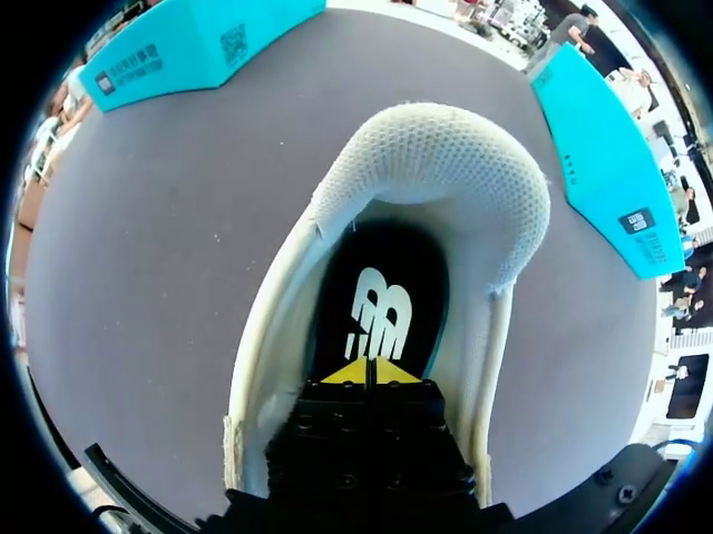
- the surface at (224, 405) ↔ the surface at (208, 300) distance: 0.07 m
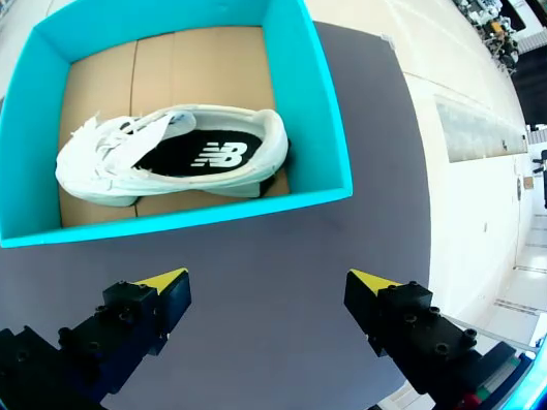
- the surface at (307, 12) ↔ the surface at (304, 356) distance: 0.49 m
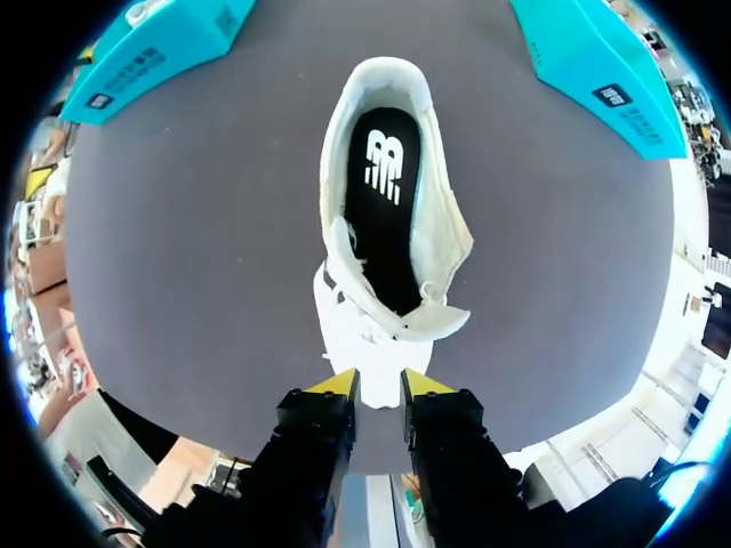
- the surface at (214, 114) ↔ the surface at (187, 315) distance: 0.25 m
